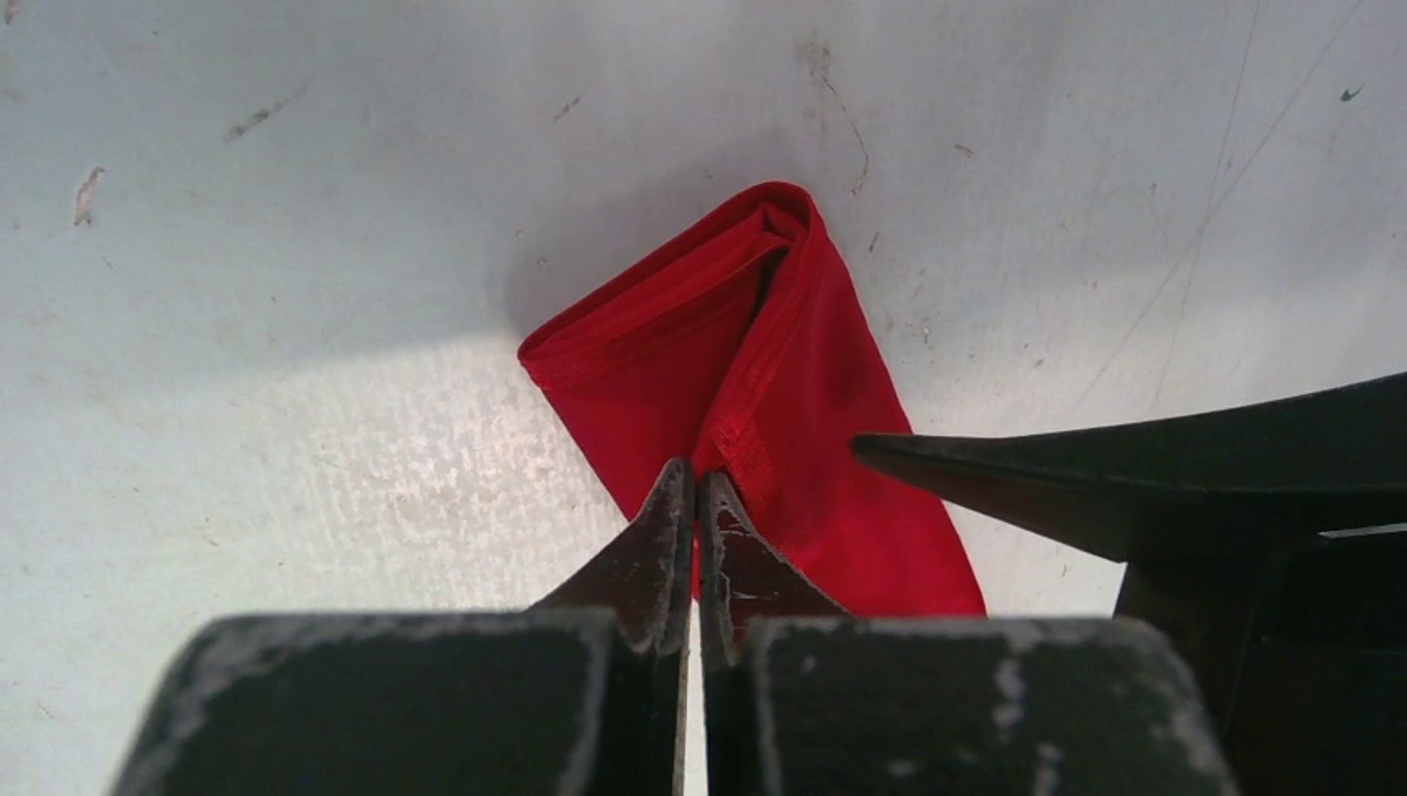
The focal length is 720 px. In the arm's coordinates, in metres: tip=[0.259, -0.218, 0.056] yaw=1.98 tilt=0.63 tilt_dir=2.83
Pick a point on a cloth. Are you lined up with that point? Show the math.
Cloth: at (710, 364)
Where the gripper would land if lowered vertically: (629, 408)
Gap right in the picture ≈ 0.021 m
Gap up in the picture ≈ 0.009 m
Picture right, in the arm's axes = (cos(yaw), sin(yaw)) = (cos(1.98), sin(1.98)) = (-0.398, 0.917)
Picture up, in the arm's axes = (-sin(yaw), cos(yaw)) = (-0.917, -0.398)
Move = gap right · picture right + gap up · picture up = 0.021 · (-0.398, 0.917) + 0.009 · (-0.917, -0.398) = (-0.017, 0.016) m
Target = tip + move = (0.259, -0.218) + (-0.017, 0.016) = (0.242, -0.202) m
Distance to move = √((-0.017)² + 0.016²) = 0.023 m
Lined up (within 0.02 m)? 0.023 ≥ 0.02, so no
